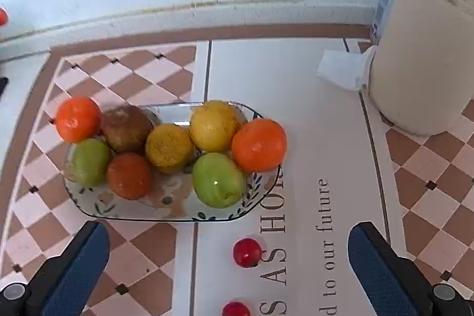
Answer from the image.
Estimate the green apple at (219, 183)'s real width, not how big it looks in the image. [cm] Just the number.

6.1

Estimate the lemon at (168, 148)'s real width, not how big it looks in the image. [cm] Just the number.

5.4

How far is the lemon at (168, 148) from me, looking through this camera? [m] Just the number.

0.352

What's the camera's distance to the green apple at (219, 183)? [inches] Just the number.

12.9

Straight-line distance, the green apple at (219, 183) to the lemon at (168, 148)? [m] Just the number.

0.072

